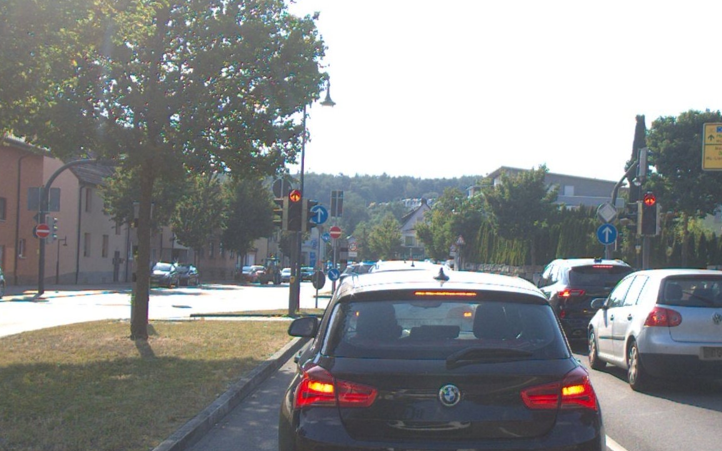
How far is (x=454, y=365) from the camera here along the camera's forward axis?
4831 millimetres

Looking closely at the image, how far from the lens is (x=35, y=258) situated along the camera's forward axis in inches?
2209

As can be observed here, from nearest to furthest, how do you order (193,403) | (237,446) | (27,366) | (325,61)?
(237,446)
(193,403)
(27,366)
(325,61)

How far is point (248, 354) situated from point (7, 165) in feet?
132

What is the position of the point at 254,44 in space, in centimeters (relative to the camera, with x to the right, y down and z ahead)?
(-163, -265, 1561)

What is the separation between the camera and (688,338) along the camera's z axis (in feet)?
38.9

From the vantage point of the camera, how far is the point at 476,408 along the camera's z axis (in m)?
4.84

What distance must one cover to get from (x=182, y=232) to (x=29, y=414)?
68.4m

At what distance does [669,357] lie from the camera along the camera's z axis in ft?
38.8

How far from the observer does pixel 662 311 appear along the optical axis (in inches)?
472

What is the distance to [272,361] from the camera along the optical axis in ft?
47.1

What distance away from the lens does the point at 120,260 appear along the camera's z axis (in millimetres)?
69665

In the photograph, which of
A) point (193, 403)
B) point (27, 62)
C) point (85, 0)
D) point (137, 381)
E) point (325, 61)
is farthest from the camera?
point (325, 61)

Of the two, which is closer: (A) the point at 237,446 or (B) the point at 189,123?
(A) the point at 237,446

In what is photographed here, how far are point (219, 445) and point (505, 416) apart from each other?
4.04 meters

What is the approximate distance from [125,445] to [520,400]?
3.76 meters

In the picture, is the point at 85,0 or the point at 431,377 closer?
the point at 431,377

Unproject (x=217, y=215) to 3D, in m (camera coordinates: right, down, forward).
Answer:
(-10.88, -0.69, 77.39)

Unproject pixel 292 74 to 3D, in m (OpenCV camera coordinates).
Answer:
(-1.14, -2.40, 16.97)

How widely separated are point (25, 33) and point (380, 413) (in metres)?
3.35

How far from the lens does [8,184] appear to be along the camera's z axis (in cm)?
5206

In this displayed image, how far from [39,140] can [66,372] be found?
4552 mm

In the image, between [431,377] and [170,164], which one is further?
[170,164]
